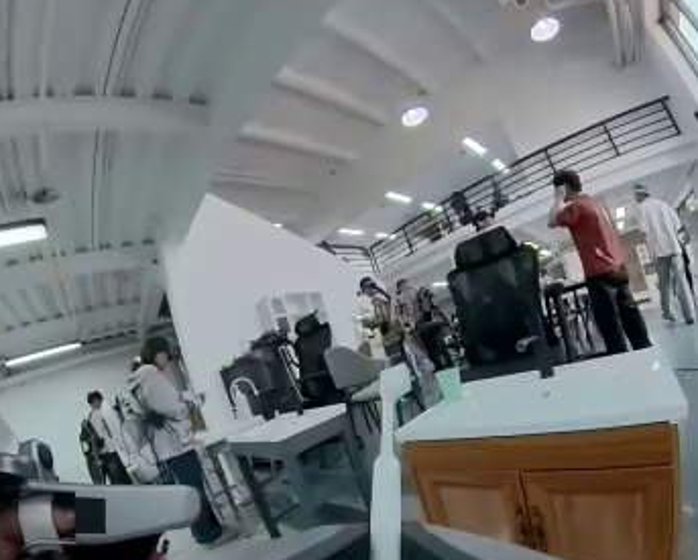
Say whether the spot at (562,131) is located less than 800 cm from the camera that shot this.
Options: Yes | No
Yes
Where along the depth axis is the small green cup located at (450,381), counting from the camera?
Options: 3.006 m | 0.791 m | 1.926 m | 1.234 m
0.791 m
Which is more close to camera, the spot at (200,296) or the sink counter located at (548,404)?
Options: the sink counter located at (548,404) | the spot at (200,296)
the sink counter located at (548,404)
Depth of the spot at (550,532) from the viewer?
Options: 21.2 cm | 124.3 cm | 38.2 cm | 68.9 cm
38.2 cm
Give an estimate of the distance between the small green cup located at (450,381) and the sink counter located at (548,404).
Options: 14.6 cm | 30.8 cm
30.8 cm
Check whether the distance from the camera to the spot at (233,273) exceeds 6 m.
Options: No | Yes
No
